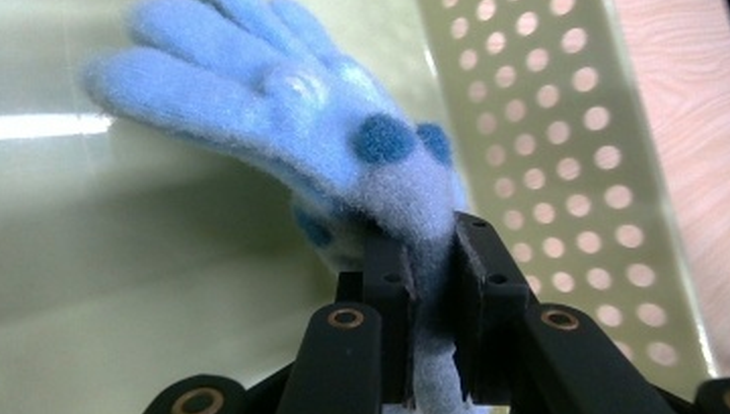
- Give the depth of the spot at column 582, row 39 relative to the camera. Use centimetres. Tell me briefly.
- 15.9 cm.
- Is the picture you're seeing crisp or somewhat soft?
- somewhat soft
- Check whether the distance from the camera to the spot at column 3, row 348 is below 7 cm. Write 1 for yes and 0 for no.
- 0
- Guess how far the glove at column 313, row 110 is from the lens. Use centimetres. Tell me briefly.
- 8.6 cm, roughly.
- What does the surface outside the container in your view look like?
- pale pinkish wood grain
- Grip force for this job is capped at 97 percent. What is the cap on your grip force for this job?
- 97 percent
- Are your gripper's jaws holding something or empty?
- holding something
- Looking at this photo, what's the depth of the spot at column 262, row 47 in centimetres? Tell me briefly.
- About 9.8 cm from the camera.
